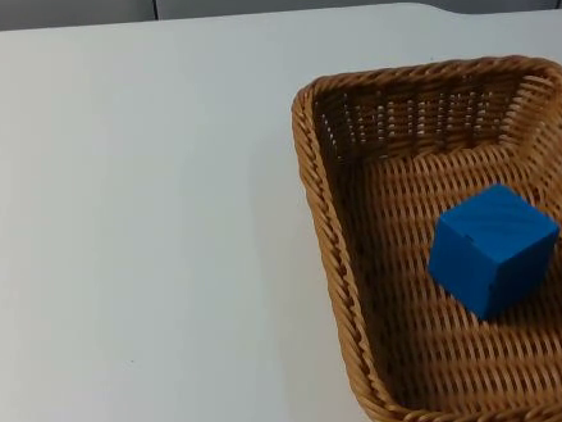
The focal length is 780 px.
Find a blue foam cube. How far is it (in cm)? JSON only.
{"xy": [492, 246], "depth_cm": 45.2}
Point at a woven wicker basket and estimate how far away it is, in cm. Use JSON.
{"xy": [396, 144], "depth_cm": 59.1}
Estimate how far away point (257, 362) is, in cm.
48.8
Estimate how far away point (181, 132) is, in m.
0.650
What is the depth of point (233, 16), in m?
0.765
